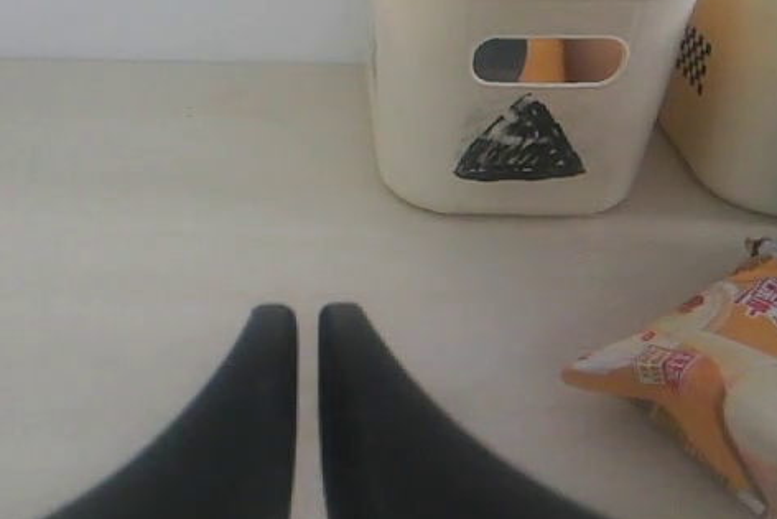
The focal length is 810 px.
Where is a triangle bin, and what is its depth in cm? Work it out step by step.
Pixel: (423, 112)
Edge pixels: (371, 51), (677, 51)
Span in the image = 677 - 371 = 306 px
Physical span ≈ 16.4 cm
Distance from the camera = focal length × physical span / span in the image = 810 × 16.4 / 306 = 43.4 cm
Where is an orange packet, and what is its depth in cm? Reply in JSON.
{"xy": [741, 392], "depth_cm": 30.7}
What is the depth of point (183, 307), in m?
0.416
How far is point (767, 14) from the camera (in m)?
0.430
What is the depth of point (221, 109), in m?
0.611
